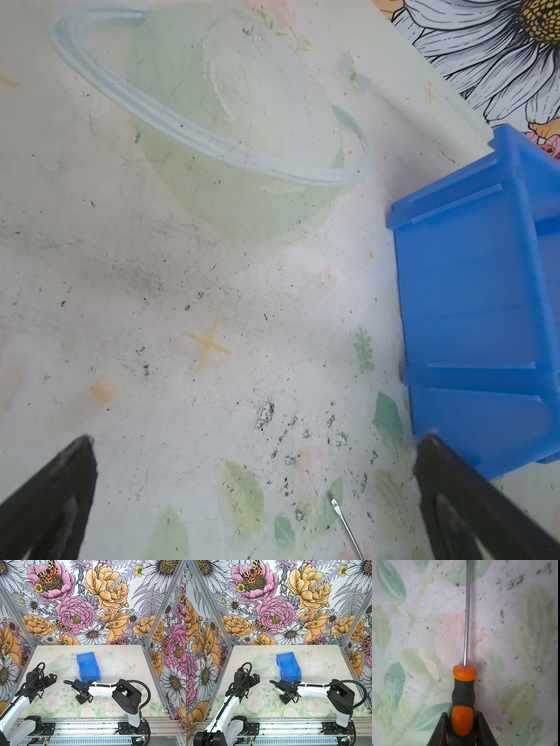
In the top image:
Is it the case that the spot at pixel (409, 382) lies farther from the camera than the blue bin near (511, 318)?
Yes.
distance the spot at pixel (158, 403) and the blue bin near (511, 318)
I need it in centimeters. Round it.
24cm.
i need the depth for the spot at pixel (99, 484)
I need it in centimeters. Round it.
16cm.
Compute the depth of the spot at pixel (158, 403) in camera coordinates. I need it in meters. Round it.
0.19m.
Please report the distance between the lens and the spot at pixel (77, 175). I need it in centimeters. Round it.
19cm.
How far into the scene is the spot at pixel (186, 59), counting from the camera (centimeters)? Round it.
24cm.
